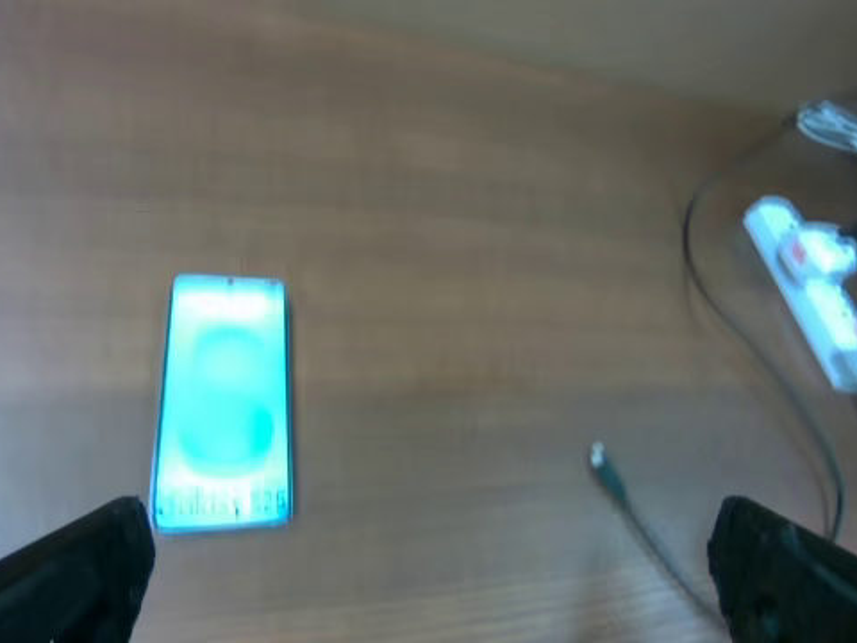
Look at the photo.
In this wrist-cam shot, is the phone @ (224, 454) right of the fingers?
No.
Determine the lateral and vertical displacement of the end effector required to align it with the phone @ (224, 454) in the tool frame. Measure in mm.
The gripper should go 116 mm left and 131 mm down.
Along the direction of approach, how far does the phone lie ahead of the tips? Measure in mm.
Around 180 mm forward.
